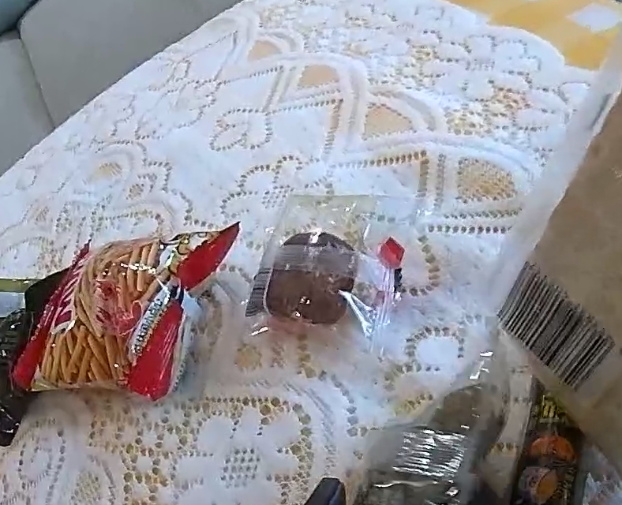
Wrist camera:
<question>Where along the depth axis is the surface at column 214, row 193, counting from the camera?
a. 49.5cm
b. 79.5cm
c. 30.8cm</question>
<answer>c</answer>
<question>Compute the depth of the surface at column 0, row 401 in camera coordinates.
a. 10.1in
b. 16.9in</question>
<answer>a</answer>
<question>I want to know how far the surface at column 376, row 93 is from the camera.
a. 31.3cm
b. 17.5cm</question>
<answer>a</answer>
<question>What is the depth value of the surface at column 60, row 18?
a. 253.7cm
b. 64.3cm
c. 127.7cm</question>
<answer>b</answer>
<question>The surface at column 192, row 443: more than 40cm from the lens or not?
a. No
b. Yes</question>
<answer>a</answer>
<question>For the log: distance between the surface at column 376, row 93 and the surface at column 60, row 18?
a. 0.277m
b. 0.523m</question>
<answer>b</answer>
